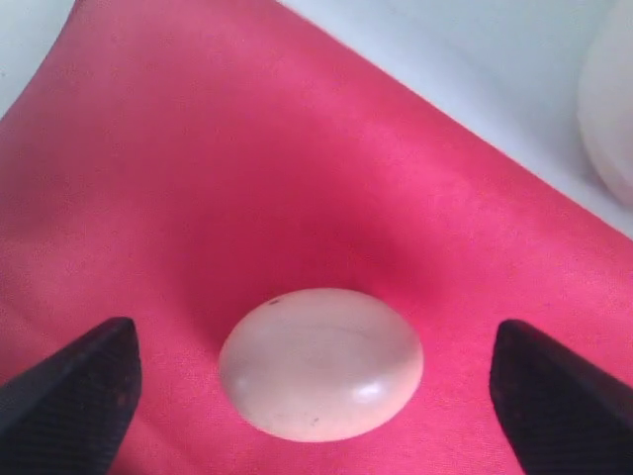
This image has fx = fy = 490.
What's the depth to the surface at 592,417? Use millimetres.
It's about 82 mm away.
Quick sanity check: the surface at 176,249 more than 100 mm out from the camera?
yep
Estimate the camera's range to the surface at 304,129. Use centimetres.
16.6 cm.
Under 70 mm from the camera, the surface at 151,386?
nope
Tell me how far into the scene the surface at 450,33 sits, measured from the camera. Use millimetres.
About 180 mm.
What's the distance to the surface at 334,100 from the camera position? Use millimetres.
165 mm or so.
